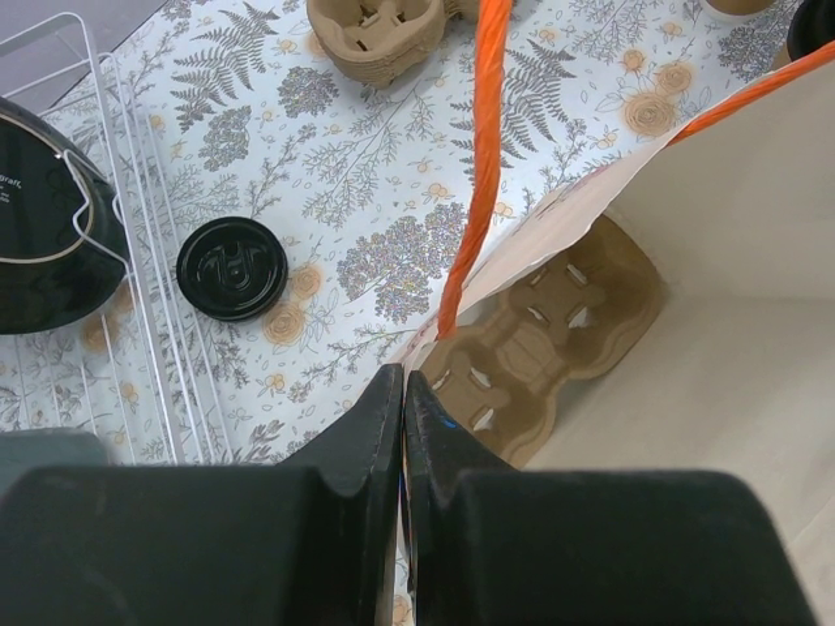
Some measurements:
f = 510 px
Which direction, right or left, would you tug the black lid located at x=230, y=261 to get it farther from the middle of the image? left
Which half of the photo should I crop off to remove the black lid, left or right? left
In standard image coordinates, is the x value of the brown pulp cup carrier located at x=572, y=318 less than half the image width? no
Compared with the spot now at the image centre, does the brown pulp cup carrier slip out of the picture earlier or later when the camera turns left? earlier
